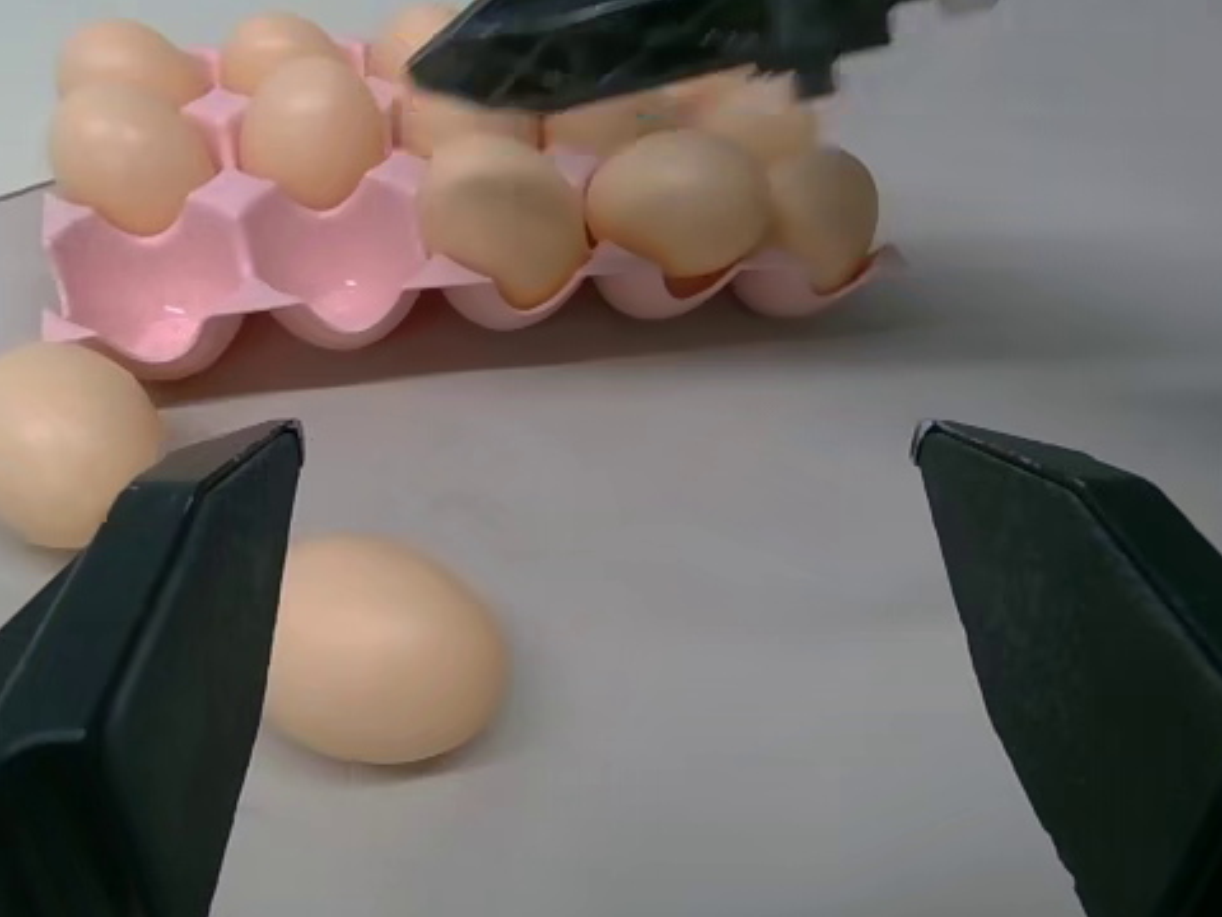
**Is the pale tan egg at (126, 156) too wide relative to a 9 centimeters gripper opening?**
Nope.

**Which side of the image should the plain pink egg carton at (161, 299) move toward to become horizontally centred?**
Right.

**The camera is staying still. Which way should the pale tan egg at (126, 156) move so it's centred from side to side in the photo?**
Right.

